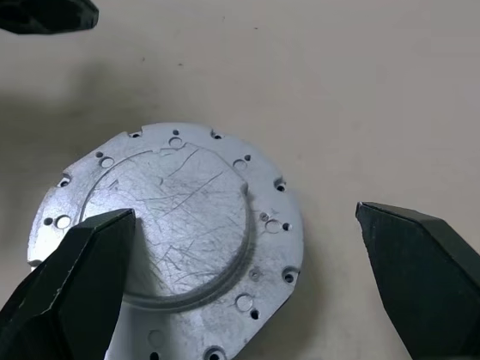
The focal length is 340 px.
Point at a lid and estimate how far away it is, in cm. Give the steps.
Location: (173, 232)
Endpoints: (104, 143), (242, 349)
Span in the image = sqrt((242 - 104)^2 + (349 - 143)^2) = 248 px
Real span: about 8.0 cm
Depth = focal length * real span / span in the image = 340 * 8.0 / 248 = 11.0 cm
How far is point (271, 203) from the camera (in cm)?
11.0
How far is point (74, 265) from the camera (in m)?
0.07
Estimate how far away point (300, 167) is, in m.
0.16
